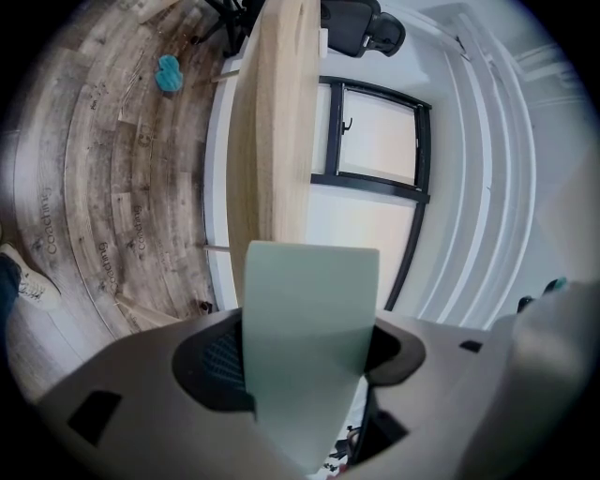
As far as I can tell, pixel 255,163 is ten centimetres from the camera.
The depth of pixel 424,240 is one hundred one centimetres.
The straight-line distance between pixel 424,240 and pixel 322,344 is one hundred forty-three centimetres.
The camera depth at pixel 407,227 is one hundred thirteen centimetres.
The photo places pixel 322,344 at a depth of seven centimetres.
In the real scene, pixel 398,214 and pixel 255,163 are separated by one hundred thirty-seven centimetres, point to point.
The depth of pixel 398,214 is one hundred eleven centimetres.
